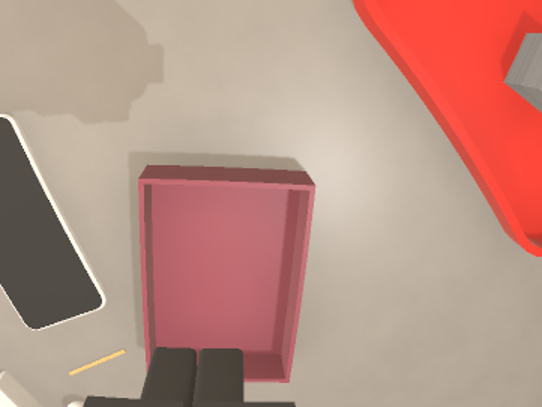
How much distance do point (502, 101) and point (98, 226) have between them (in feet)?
0.925

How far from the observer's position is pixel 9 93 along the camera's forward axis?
0.822 feet

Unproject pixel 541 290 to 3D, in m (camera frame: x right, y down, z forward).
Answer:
(0.230, 0.067, 0.338)

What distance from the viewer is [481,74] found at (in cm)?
27.4

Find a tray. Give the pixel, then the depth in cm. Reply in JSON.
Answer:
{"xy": [225, 262], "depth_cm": 29.8}

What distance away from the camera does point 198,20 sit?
0.252 metres

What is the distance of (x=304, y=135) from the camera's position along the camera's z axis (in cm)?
28.0

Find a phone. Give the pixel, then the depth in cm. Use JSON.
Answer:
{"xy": [18, 224], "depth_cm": 27.0}

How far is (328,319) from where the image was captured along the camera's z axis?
32.4 centimetres

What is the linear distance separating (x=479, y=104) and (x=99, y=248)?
10.63 inches

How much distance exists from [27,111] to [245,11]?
14.7 centimetres

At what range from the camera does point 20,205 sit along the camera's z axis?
0.266 meters

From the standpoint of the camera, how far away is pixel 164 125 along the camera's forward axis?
0.883ft

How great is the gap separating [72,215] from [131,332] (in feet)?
0.317

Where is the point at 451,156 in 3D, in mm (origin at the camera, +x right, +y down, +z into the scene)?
(121, -33, 293)

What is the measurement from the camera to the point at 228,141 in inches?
10.89
